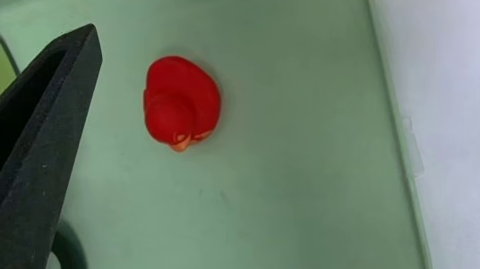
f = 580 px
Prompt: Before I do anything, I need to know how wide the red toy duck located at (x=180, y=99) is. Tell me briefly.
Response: Around 1.7 in, I'd say.

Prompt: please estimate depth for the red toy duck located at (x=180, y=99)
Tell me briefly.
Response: Roughly 12.3 in.

